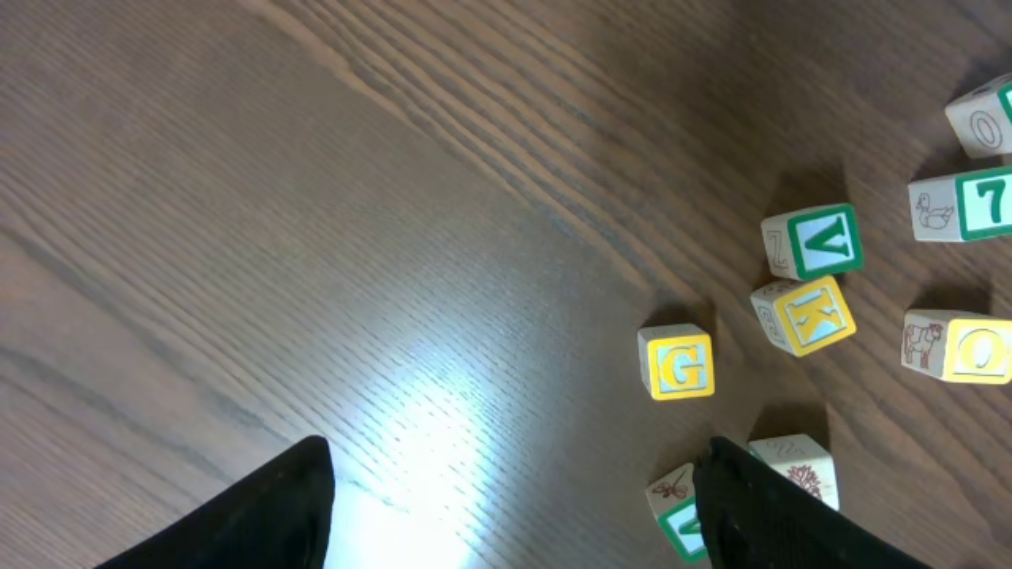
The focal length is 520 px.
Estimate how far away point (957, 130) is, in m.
0.251
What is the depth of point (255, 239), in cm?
28.8
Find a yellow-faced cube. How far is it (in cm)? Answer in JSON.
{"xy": [675, 348], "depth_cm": 24.5}
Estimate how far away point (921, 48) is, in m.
0.251
